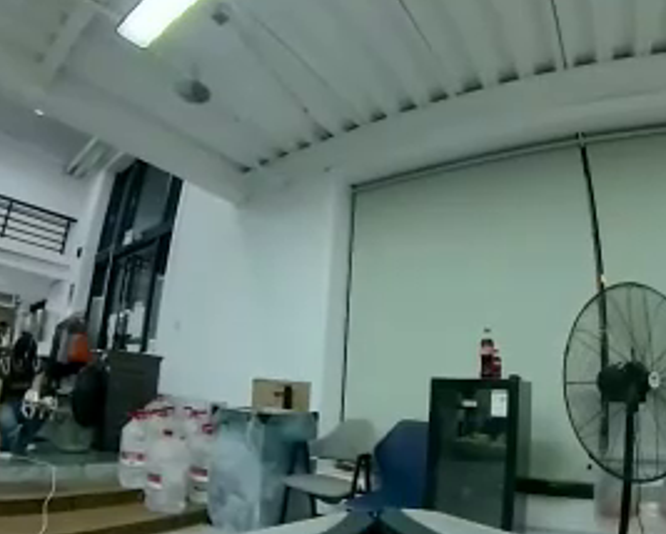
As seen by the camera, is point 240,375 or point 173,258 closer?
point 240,375

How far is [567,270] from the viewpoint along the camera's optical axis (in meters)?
1.980

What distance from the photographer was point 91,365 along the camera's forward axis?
110.01 inches

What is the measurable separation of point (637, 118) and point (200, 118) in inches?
119.40

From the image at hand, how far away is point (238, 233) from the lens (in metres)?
3.606

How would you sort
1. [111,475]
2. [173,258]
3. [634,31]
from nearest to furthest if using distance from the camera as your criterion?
[634,31]
[111,475]
[173,258]

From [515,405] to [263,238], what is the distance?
2.577 m

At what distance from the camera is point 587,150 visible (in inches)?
82.91

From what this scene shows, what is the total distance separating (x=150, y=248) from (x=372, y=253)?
357.8 centimetres

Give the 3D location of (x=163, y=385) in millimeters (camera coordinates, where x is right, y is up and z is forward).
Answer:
(-1818, -1205, 3729)

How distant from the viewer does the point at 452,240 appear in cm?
251.3

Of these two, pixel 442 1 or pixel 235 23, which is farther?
pixel 235 23

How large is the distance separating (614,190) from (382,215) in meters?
1.643

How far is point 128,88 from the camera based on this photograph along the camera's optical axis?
8.304 ft

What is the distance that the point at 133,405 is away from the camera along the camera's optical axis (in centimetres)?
291.1

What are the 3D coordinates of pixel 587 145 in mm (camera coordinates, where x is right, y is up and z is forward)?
(1612, 840, 2112)

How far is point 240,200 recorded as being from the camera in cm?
369.8

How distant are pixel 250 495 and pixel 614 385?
6.654 feet

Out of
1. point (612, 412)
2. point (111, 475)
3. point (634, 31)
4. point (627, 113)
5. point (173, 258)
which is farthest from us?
point (173, 258)

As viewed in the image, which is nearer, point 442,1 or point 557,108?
point 442,1

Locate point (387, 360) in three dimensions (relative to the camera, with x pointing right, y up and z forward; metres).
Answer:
(0.377, -0.650, 2.542)

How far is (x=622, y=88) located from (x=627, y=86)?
0.118 feet

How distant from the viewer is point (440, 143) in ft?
8.162
